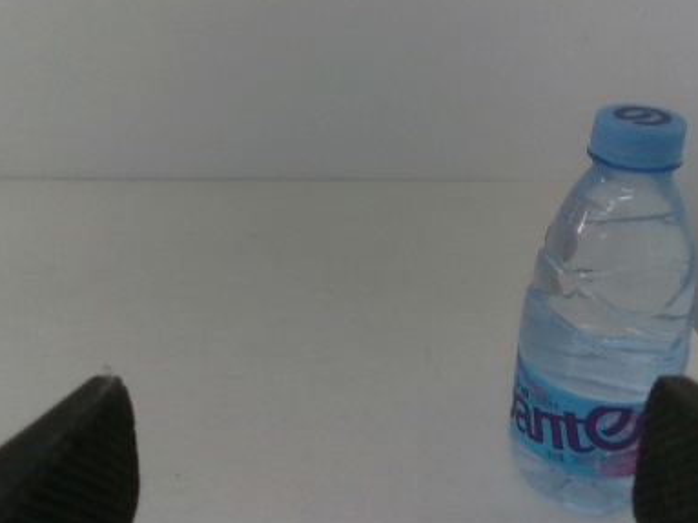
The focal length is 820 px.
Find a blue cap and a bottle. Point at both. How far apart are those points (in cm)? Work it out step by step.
Blue cap: pixel (638, 133), depth: about 27.5 cm
Bottle: pixel (605, 328), depth: about 29.9 cm
Gap in the image plane: about 6.8 cm
Depth gap = 29.9 - 27.5 = 2.4 cm
Total distance = sqrt(gap in the image plane^2 + depth gap^2) = sqrt(6.8^2 + 2.4^2) = 7.2 cm
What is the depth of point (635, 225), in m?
0.286
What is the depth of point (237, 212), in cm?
58.9
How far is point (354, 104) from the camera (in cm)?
61.9
